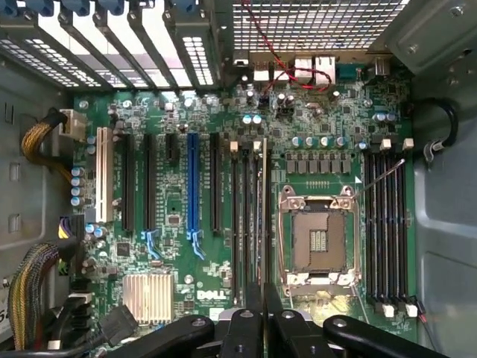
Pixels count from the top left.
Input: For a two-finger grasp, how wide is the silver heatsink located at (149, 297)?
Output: Around 4.5 centimeters.
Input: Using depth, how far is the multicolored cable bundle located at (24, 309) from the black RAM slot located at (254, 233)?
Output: Around 18.1 centimeters.
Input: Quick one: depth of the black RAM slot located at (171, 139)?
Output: Around 27.0 centimeters.
